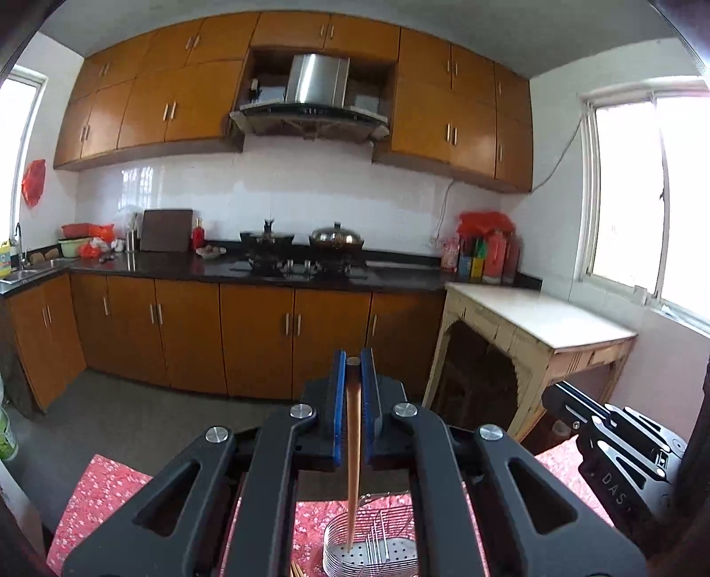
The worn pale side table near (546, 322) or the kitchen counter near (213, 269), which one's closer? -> The worn pale side table.
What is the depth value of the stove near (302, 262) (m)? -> 1.509 metres.
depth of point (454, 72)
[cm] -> 131.6 centimetres.
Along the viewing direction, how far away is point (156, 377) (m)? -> 1.287 metres.
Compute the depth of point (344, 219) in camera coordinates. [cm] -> 183.9 centimetres.
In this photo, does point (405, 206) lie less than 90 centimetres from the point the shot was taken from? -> No.
